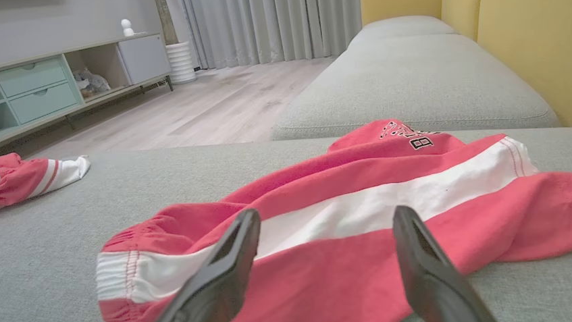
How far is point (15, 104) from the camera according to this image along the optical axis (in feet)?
6.530

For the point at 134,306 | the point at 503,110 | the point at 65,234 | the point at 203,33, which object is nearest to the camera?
the point at 134,306

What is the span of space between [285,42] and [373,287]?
12.981 ft

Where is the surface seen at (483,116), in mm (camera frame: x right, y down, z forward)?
(348, -80, 559)

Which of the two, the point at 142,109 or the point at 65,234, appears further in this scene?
the point at 142,109

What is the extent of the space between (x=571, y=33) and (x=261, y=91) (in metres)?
2.241

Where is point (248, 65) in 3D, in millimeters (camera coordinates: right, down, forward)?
(-429, -1101, 4055)

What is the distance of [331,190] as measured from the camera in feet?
0.751

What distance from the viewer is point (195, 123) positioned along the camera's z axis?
2134 mm

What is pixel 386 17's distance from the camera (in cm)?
270.9

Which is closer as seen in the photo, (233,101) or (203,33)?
(233,101)

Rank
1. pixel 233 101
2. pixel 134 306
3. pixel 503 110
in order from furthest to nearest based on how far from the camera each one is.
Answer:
pixel 233 101 > pixel 503 110 > pixel 134 306

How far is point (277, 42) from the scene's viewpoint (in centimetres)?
392.5

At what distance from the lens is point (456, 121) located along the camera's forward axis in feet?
1.870

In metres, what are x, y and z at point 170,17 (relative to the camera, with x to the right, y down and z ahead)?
(-1.106, -1.378, 3.465)

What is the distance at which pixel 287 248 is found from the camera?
180 mm

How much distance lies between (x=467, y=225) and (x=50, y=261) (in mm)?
346

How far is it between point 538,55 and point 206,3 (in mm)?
3864

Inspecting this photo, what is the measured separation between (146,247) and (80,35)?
3.247m

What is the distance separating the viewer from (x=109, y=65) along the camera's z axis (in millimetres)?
2781

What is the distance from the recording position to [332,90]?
774 mm

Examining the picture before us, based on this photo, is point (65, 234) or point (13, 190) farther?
point (13, 190)

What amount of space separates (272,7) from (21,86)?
8.360ft
